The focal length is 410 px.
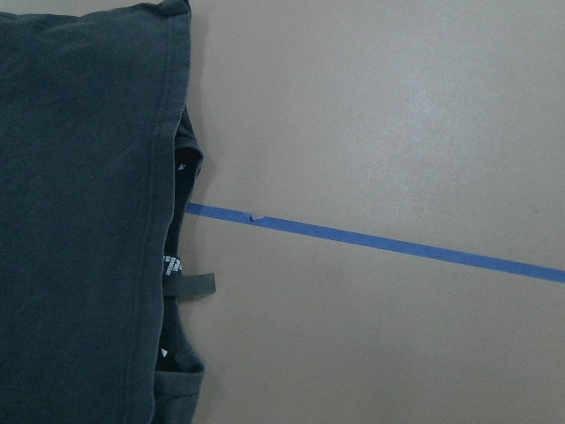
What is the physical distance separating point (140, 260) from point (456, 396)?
261mm

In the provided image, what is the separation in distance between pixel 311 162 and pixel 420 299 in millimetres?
145

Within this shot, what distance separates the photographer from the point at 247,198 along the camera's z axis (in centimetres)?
35.2

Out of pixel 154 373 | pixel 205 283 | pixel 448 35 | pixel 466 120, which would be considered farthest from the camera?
pixel 448 35

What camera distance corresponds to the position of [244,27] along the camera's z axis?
0.415m

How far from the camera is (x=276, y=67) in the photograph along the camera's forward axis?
397mm

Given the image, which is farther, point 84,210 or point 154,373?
point 84,210

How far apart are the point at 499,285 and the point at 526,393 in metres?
0.079

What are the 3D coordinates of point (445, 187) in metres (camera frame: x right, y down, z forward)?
(0.139, -0.020, 0.350)

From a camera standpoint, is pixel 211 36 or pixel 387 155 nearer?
pixel 387 155

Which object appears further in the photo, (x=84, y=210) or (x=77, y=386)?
(x=84, y=210)

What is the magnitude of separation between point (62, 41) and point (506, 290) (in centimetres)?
46.1

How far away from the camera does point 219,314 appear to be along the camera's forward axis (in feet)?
1.050

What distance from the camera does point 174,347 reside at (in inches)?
12.26

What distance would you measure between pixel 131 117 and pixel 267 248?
6.84 inches

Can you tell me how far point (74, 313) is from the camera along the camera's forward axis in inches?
12.49

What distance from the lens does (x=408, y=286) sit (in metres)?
0.323

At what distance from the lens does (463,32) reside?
0.404 metres

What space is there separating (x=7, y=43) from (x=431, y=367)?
0.475m

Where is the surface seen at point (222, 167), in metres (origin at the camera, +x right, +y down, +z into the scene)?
(-0.055, -0.038, 0.362)

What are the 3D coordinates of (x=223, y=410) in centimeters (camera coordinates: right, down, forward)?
(-4.4, 14.6, 29.8)

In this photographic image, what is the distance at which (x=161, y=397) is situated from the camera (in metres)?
0.296

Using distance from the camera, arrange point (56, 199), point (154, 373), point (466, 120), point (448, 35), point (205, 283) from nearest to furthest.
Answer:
point (154, 373) < point (205, 283) < point (56, 199) < point (466, 120) < point (448, 35)
